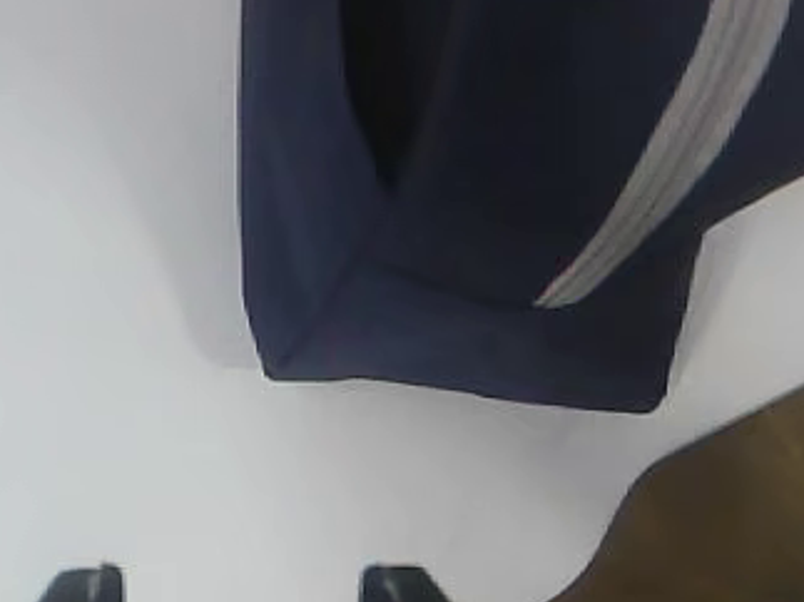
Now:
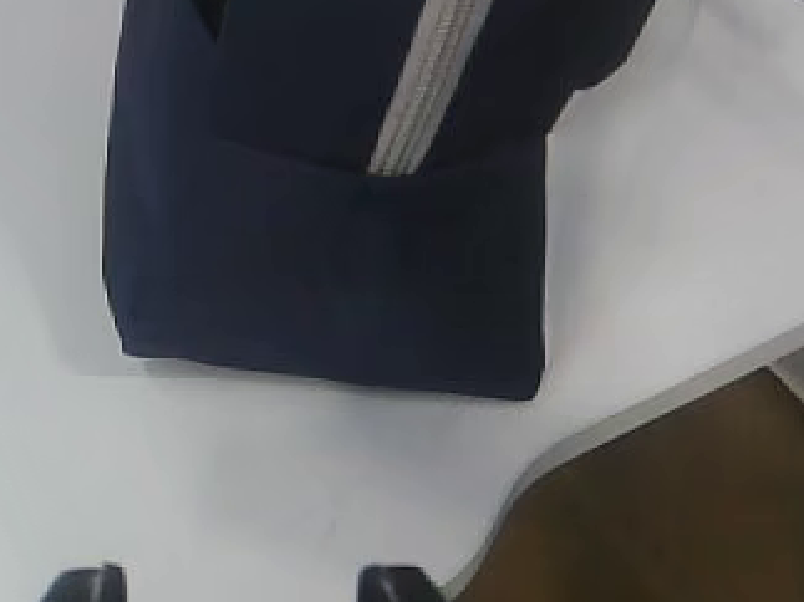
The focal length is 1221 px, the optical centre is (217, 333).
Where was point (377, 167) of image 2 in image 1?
[542, 302]
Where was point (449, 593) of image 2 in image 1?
[567, 597]
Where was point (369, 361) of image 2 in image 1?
[504, 389]
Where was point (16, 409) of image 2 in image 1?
[159, 404]
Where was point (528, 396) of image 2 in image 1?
[649, 409]
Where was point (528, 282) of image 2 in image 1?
[669, 331]
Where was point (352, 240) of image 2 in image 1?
[508, 331]
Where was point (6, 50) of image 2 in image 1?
out of view
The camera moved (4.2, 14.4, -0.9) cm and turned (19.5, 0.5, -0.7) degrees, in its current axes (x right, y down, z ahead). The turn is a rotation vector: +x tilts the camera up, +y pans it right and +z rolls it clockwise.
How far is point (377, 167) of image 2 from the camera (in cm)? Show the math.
Match in image 1: (542, 302)
Lens distortion: small
Without the rotation = (542, 302) rotated by (-19.5, -0.5, 0.7) degrees = (545, 735)
Parallax in y = 735 − 167 = 568 px
Pixels from centre = 735 − 333 = 402 px
Depth = (focal length × move down − pixels from centre × move ahead) ÷ parallax = (1221 × 14.4 − 402 × (-0.9)) ÷ 568 = (17582.4 − (-361.8)) ÷ 568 = 17944.2 ÷ 568 = 31.6 cm
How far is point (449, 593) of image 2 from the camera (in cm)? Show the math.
Match in image 1: (567, 597)
Lens distortion: small
Without the rotation = (567, 597) rotated by (-19.5, -0.5, 0.7) degrees = (600, 1091)
Parallax in y = 1091 − 593 = 498 px
Pixels from centre = 1091 − 333 = 758 px
Depth = (focal length × move down − pixels from centre × move ahead) ÷ parallax = (1221 × 14.4 − 758 × (-0.9)) ÷ 498 = (17582.4 − (-682.2)) ÷ 498 = 18264.6 ÷ 498 = 36.7 cm
